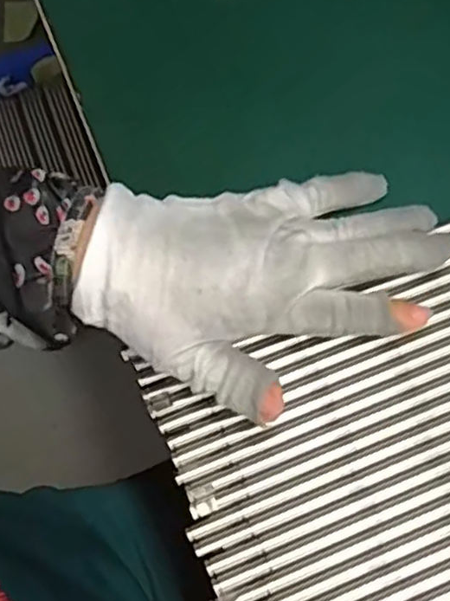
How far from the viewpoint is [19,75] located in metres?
1.092

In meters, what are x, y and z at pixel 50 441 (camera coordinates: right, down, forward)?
(-0.239, 0.196, 0.956)

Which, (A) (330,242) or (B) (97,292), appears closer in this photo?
(B) (97,292)

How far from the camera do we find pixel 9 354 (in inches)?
35.13

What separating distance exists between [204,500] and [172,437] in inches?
1.24

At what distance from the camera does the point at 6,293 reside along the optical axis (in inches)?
11.25

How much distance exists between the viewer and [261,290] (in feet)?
0.967

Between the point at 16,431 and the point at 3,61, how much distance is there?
561 mm

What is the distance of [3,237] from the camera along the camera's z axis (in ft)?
0.942

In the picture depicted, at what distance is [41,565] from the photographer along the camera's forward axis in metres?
0.330

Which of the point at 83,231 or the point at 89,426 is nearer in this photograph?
the point at 83,231

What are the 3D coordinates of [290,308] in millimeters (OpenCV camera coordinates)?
(28, 4, 296)

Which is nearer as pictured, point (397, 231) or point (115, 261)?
point (115, 261)

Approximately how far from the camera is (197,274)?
296 mm

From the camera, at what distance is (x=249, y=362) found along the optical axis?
284mm

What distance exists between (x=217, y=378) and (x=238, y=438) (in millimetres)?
35

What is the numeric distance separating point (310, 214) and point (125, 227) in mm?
93

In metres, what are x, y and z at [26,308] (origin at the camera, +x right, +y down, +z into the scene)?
(-0.080, 0.004, 0.286)

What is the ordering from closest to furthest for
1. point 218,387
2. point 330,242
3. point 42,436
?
1. point 218,387
2. point 330,242
3. point 42,436

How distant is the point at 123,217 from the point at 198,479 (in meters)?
0.117

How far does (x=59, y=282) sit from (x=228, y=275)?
7.1cm

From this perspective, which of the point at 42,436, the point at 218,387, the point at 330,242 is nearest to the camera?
the point at 218,387

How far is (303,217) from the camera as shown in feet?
1.103
